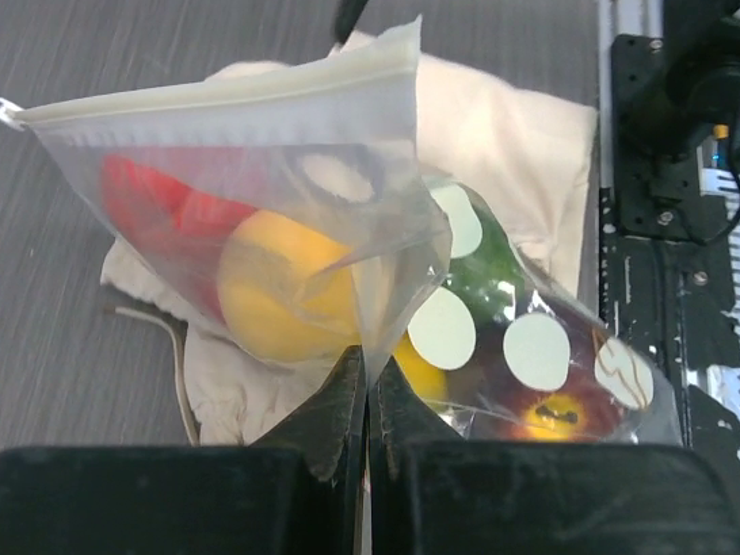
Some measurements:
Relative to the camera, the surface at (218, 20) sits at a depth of 19.0 inches.
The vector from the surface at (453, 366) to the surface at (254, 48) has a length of 15.7 inches.
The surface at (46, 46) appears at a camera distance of 18.3 inches.
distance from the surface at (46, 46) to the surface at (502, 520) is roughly 22.1 inches
